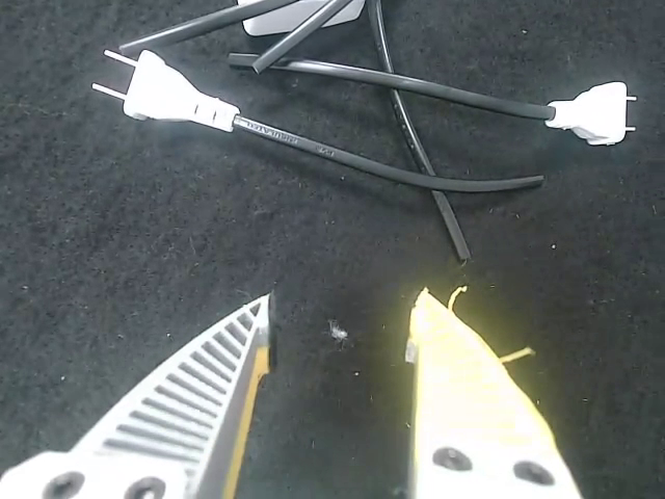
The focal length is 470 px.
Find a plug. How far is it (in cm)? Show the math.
Pixel: (166, 96)
Opposite edges: (150, 117), (180, 72)
Size in pixels = sqrt((180 - 150)^2 + (117 - 72)^2) = 54 px
True size ≈ 2.0 cm
Depth = focal length * true size / size in pixels = 470 * 2.0 / 54 = 17.4 cm
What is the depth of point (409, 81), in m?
0.183
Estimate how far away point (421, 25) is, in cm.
20.3
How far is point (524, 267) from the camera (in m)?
0.188
